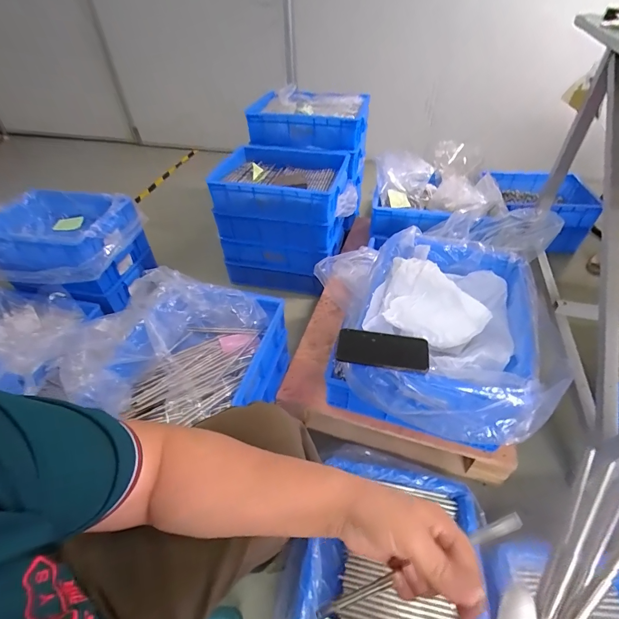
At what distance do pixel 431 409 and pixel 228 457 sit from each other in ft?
1.29

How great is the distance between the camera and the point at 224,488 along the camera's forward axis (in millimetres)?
333

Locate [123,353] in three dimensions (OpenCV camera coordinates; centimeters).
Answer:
(-38.6, 9.2, 73.1)

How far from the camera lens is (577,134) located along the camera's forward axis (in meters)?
1.11

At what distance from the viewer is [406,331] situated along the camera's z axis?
2.247ft

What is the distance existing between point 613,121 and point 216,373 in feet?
3.91

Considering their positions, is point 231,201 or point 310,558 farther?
point 231,201

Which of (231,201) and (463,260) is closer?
(463,260)

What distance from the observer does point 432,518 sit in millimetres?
300

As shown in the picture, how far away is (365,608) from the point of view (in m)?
0.64

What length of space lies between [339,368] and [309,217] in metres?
0.49

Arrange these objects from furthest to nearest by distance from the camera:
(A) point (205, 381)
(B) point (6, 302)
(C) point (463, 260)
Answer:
1. (B) point (6, 302)
2. (C) point (463, 260)
3. (A) point (205, 381)

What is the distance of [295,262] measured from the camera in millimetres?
1217

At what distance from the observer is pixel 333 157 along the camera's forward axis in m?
1.19

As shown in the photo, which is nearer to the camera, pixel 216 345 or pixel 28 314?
pixel 216 345

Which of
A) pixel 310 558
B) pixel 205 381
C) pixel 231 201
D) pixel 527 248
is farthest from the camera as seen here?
pixel 231 201

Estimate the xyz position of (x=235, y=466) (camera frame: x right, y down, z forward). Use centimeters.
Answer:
(-7.1, 15.2, 34.0)

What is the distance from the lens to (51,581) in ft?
0.71

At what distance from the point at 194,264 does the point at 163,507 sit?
126.0 cm

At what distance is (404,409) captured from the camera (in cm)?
64.6

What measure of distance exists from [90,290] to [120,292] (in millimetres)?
92

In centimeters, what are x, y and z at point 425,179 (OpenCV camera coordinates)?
(35.8, -40.2, 108.6)

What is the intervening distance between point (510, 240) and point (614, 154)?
0.32m
